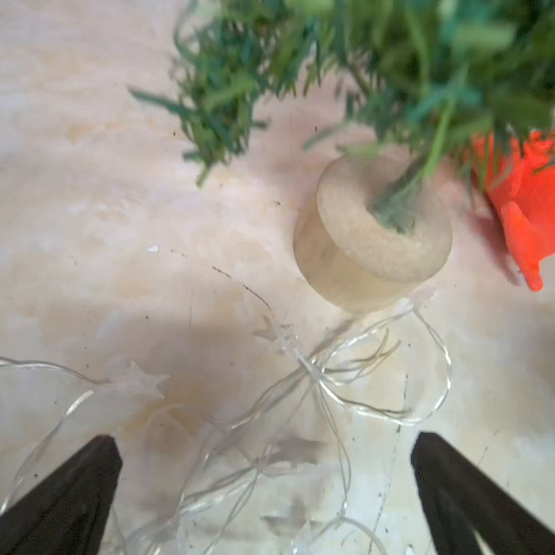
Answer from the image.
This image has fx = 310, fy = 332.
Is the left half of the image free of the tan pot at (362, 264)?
Yes
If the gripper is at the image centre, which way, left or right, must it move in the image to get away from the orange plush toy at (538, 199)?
Left
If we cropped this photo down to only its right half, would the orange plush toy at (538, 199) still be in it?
Yes
